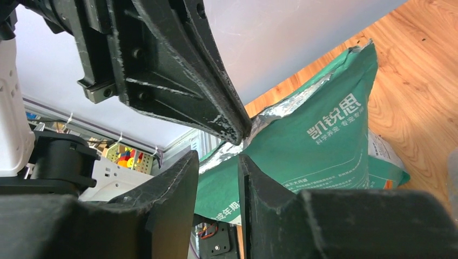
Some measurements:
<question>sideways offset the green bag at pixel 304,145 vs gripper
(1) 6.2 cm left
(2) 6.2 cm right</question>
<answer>2</answer>
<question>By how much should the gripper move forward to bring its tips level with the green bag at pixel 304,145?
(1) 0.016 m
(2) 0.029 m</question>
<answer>1</answer>
